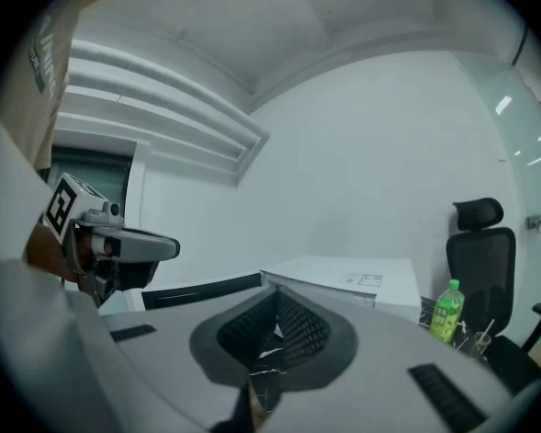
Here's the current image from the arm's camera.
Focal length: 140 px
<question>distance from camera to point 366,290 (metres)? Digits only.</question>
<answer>0.220</answer>
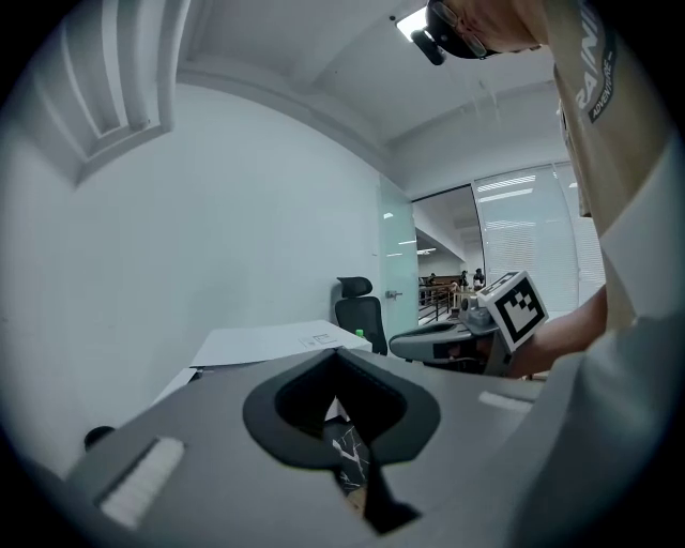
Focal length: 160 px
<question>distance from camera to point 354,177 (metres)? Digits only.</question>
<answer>1.521</answer>
